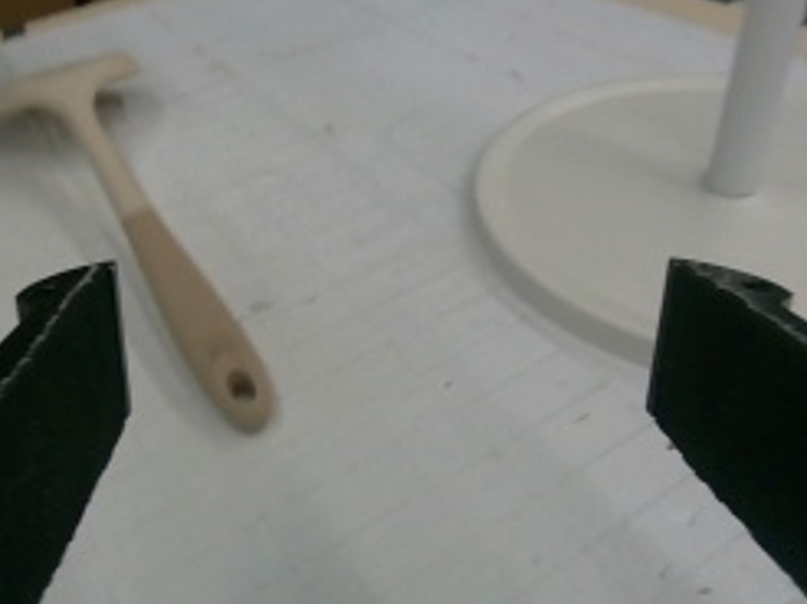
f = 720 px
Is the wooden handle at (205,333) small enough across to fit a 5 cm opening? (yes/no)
Yes.
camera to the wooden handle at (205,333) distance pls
Approximately 25.6 cm.
